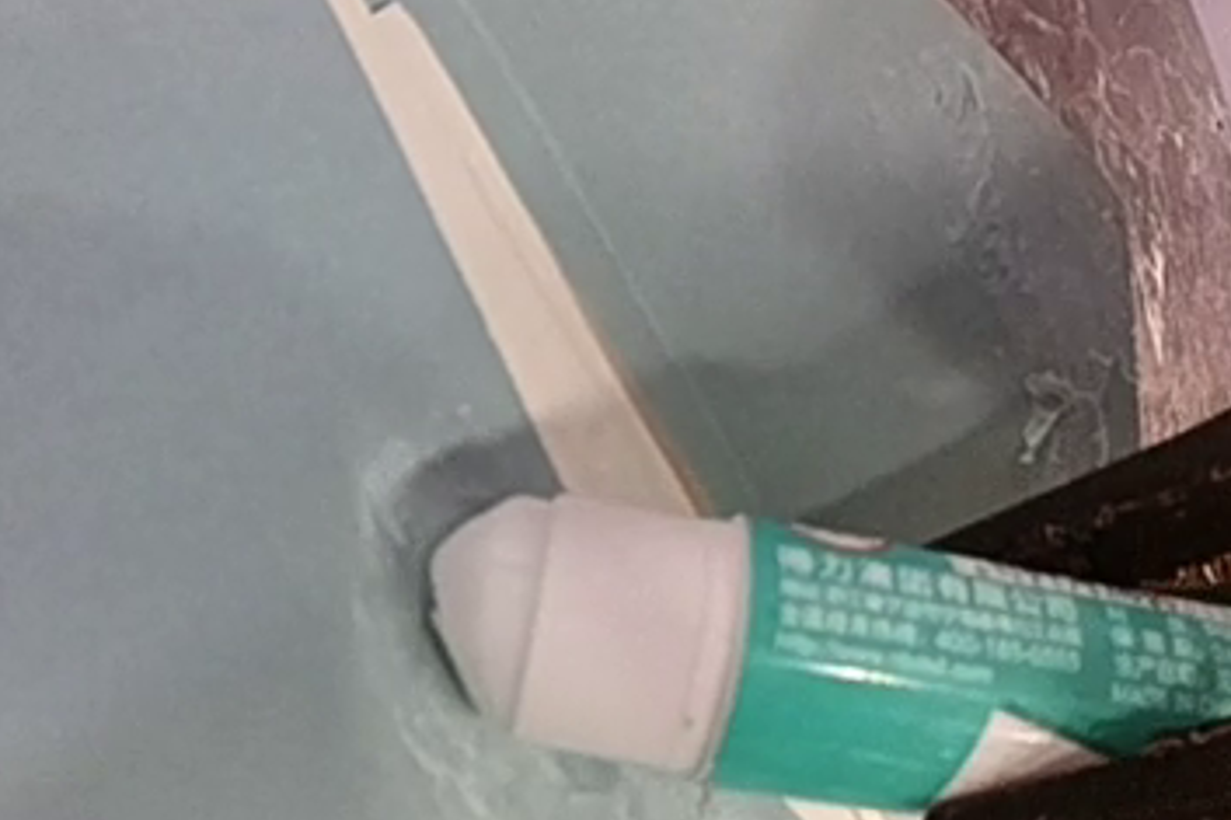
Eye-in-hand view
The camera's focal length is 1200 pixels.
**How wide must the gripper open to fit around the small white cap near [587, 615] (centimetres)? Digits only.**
2.4

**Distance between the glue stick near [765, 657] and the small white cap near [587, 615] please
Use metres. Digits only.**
0.014

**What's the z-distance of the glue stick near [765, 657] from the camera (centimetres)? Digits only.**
8.8

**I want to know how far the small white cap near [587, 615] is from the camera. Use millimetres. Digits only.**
91

